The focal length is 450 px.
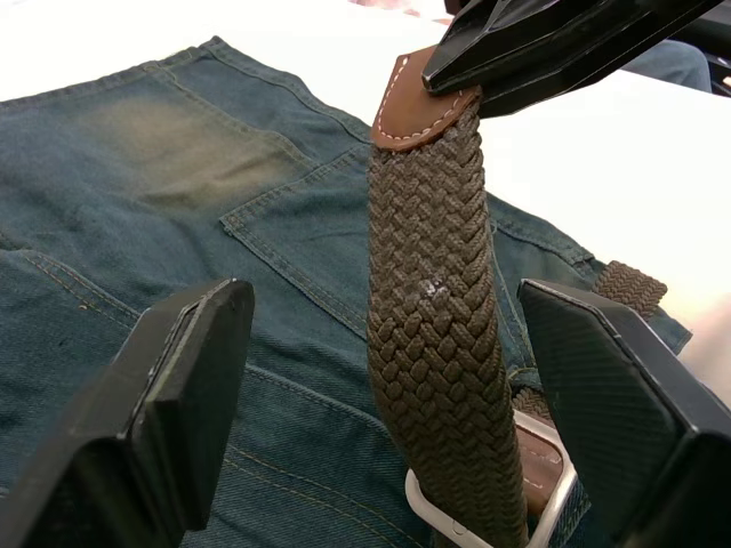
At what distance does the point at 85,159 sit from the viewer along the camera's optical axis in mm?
304

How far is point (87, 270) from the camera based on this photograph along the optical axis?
0.759 feet

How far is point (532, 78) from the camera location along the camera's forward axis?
0.345 feet

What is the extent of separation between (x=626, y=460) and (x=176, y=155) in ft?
1.111

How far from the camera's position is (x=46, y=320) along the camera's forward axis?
0.214 metres

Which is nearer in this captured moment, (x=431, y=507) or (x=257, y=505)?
(x=431, y=507)

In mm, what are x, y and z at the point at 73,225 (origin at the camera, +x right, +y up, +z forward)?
(-162, 28, 250)

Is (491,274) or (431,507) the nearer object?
(491,274)

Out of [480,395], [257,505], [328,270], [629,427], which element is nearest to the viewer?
[629,427]

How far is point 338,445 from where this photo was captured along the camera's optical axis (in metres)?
0.191

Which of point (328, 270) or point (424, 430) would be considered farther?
point (328, 270)

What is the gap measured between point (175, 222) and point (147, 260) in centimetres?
4.2

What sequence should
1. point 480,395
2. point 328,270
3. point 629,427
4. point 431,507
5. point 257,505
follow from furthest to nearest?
1. point 328,270
2. point 257,505
3. point 431,507
4. point 480,395
5. point 629,427

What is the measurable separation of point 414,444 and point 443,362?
0.019 m

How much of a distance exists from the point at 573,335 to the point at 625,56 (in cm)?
7.6

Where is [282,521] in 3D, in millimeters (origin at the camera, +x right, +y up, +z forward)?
(-31, -95, 174)

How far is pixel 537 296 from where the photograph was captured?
0.089 meters

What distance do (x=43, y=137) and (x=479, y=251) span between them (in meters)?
0.346

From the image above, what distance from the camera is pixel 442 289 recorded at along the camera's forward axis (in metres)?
0.091

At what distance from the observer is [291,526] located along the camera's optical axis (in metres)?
0.173

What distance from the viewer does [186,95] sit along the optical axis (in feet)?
1.282

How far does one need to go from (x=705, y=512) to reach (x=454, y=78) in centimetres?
9.2

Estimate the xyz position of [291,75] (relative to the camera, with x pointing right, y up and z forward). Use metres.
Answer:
(-0.067, 0.184, 0.415)
